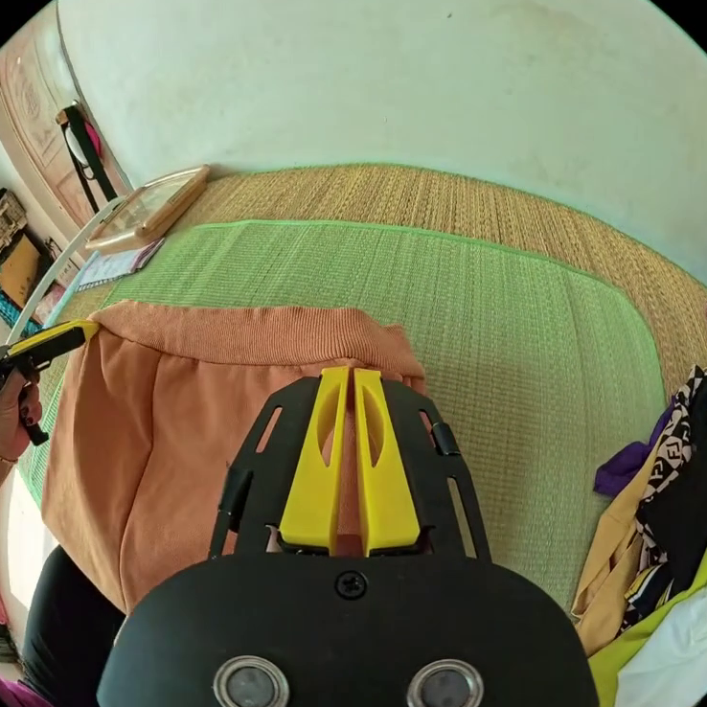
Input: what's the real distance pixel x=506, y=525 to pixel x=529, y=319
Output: That's roughly 309 millimetres.
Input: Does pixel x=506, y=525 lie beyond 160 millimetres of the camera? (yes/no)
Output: Yes
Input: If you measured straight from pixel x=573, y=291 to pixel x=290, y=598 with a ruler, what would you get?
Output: 587 millimetres or so.
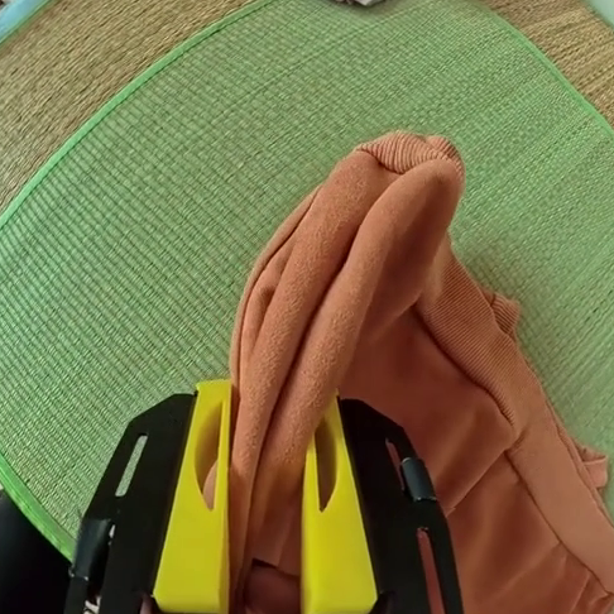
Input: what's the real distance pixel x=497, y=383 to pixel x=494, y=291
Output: That's roughly 95 millimetres.
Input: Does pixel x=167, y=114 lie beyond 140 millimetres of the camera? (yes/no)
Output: Yes
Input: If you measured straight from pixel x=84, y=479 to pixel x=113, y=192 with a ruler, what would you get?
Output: 273 millimetres or so.
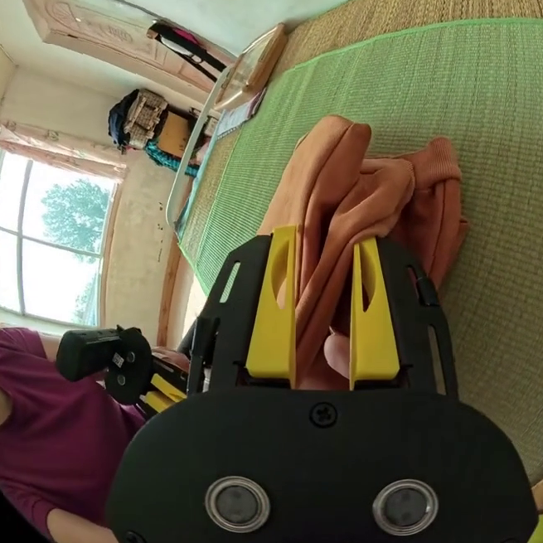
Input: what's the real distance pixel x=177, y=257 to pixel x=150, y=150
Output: That's roughly 1747 millimetres.
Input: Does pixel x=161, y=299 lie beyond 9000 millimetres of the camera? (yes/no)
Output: No
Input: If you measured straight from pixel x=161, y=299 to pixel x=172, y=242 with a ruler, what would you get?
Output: 1018 millimetres or so.
